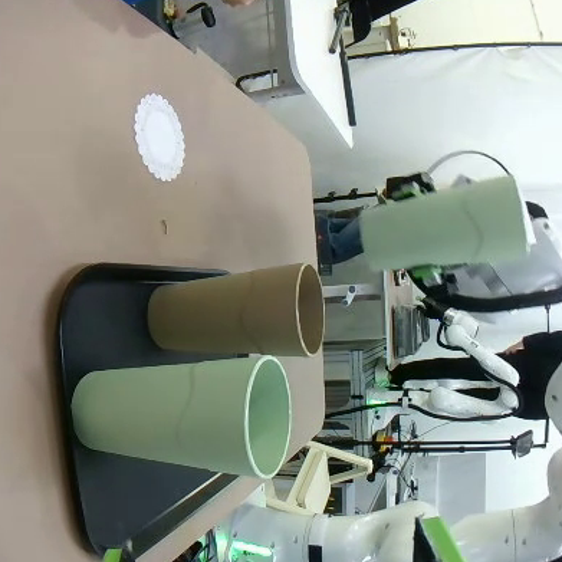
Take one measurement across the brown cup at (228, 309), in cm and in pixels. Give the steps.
True span ≈ 16.3 cm
Edge pixels: (148, 309), (324, 309)
Apparent span = 324 − 148 = 176 px
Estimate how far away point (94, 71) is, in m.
0.394
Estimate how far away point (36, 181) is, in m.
0.342
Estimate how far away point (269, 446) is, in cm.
37.7
